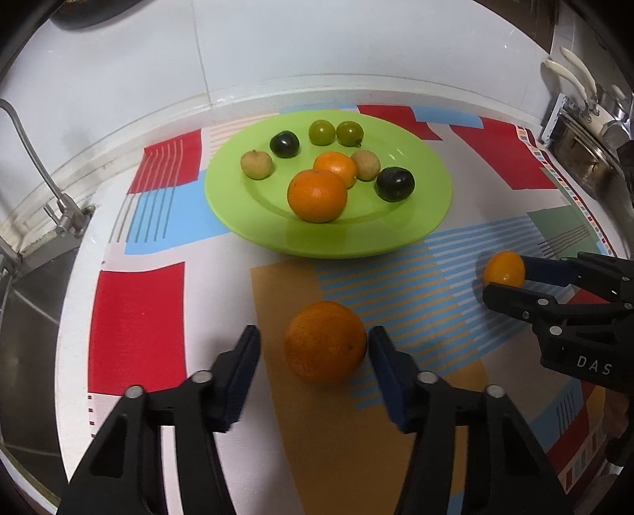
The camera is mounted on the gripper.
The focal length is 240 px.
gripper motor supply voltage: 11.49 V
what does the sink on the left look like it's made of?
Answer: It looks like it's made of stainless steel.
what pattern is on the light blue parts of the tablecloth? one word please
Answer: stripes
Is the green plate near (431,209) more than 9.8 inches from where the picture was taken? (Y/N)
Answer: N
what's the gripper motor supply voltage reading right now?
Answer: The gripper motor supply voltage is 11.49 V.
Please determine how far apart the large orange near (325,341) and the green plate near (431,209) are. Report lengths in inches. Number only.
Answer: 5.1
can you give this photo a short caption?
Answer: robot grippers reaching for fruit in a kitchen
